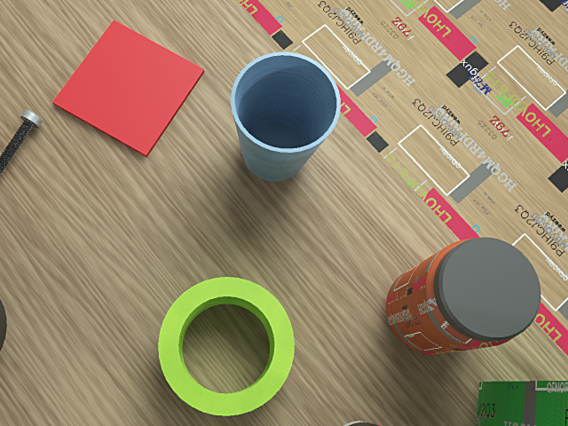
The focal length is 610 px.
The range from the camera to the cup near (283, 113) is 0.565m.
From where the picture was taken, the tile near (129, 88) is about 0.576m away.
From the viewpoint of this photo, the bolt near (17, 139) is 0.544m away.
